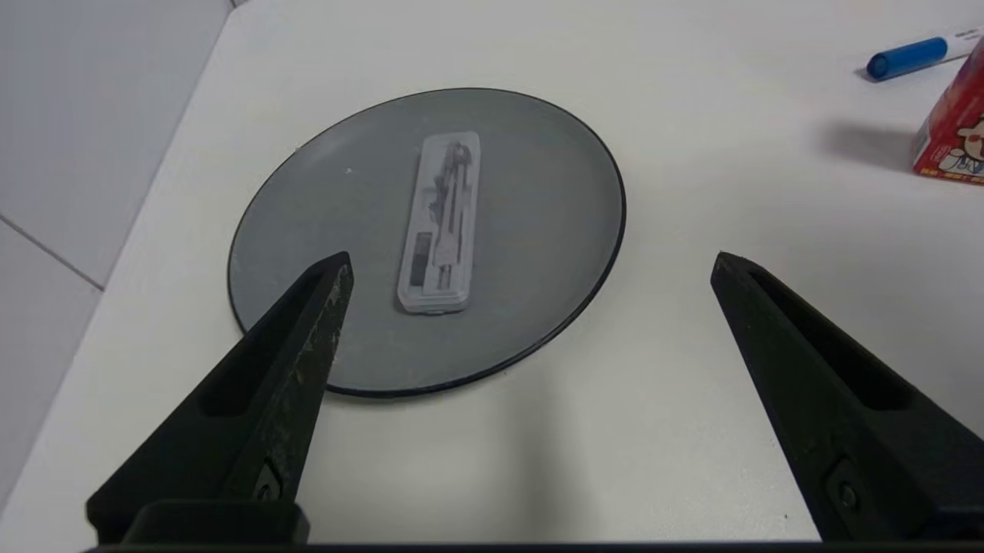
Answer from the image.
In reality, the translucent tool case is 4 cm wide.
Along the camera's viewing axis, the translucent tool case is 29 cm out.
The depth of the gray plate is 27 cm.
